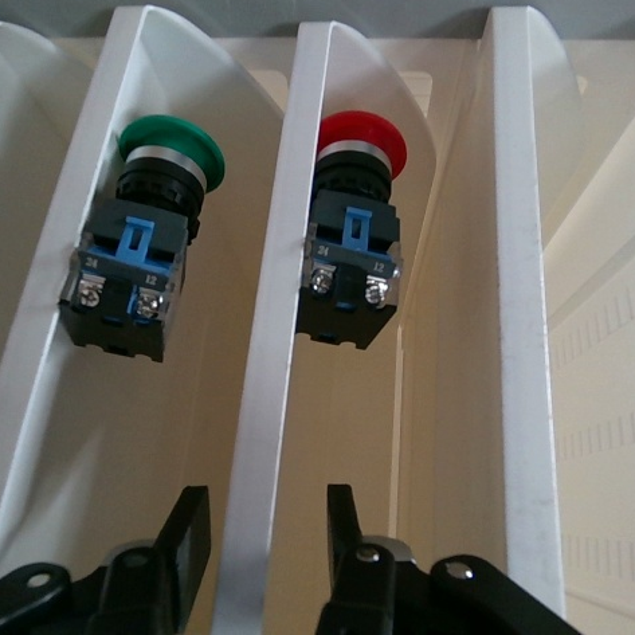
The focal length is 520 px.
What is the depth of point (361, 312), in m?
0.158
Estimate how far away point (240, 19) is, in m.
0.196
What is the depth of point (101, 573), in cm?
12.0
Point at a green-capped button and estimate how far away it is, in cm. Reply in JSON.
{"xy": [161, 130], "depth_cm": 17.3}
